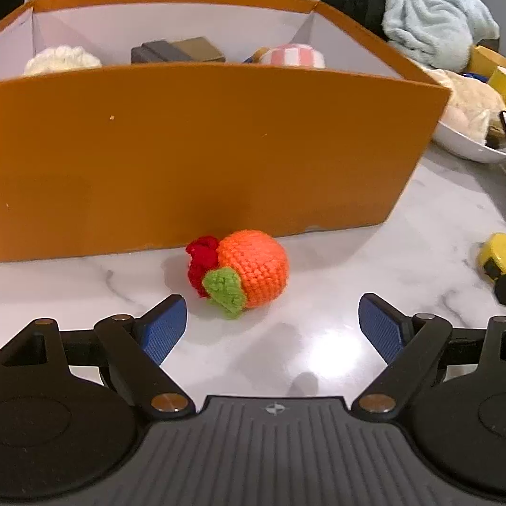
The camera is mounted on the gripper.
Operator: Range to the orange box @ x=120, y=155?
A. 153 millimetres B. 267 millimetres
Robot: A
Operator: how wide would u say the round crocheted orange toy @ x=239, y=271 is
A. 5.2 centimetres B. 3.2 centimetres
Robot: A
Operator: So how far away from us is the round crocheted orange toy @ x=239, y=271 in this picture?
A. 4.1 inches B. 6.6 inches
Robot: B
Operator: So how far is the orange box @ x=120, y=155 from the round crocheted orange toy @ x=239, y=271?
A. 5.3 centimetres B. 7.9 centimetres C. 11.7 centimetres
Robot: B
